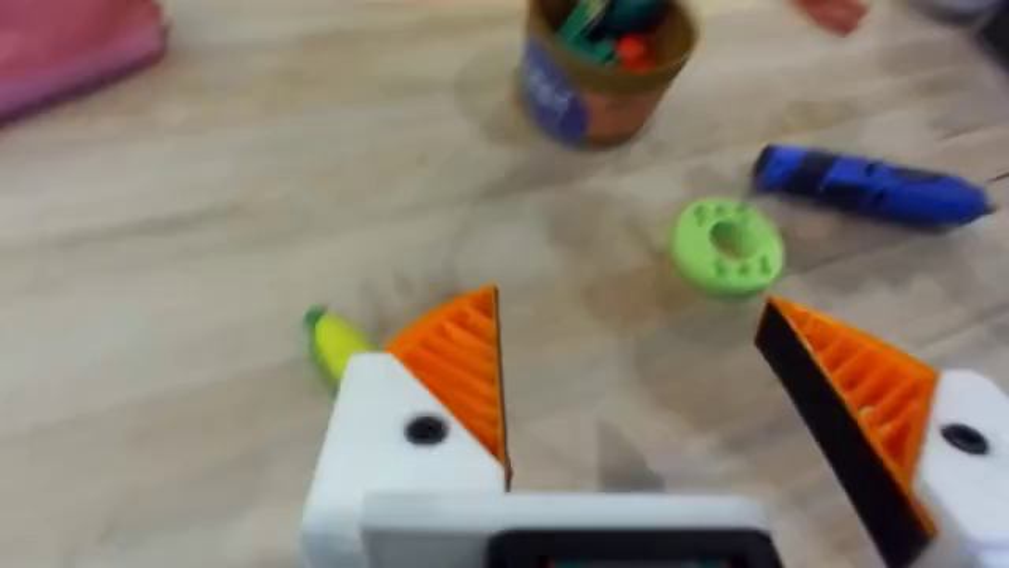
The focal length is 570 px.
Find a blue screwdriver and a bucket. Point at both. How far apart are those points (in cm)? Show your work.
Blue screwdriver: pixel (885, 190), depth ≈ 49.1 cm
Bucket: pixel (590, 101), depth ≈ 44.9 cm
Gap across the image ≈ 26.6 cm
Depth gap = 49.1 - 44.9 = 4.2 cm
Straight-line distance = sqrt(gap across the image^2 + depth gap^2) = sqrt(26.6^2 + 4.2^2) = 26.9 cm
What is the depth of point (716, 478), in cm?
38.9
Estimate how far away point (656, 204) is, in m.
0.497
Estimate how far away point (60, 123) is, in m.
0.448
